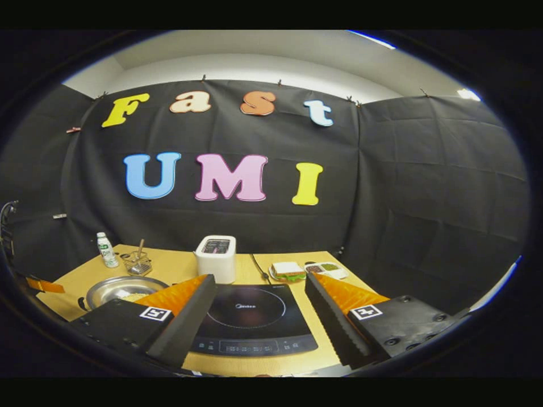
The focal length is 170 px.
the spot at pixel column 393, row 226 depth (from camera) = 802 millimeters
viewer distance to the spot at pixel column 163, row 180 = 806 millimeters
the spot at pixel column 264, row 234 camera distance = 967 millimeters
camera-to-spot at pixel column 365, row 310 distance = 64 millimeters
